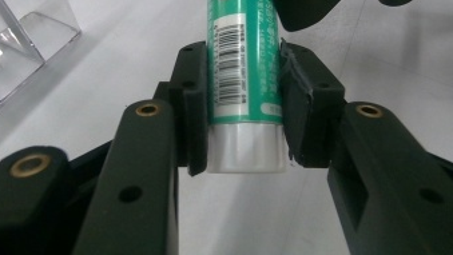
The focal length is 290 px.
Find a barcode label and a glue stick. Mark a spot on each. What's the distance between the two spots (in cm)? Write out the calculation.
Barcode label: pixel (230, 87), depth ≈ 9.7 cm
Glue stick: pixel (247, 144), depth ≈ 9.2 cm
Difference across the image ≈ 1.9 cm
Depth difference = 9.7 − 9.2 = 0.5 cm
Straight-line distance = √(difference across the image² + depth difference²) = √(1.9² + 0.5²) = 2.0 cm
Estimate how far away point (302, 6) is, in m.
0.091
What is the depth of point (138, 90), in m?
0.209
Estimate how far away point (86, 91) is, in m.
0.207
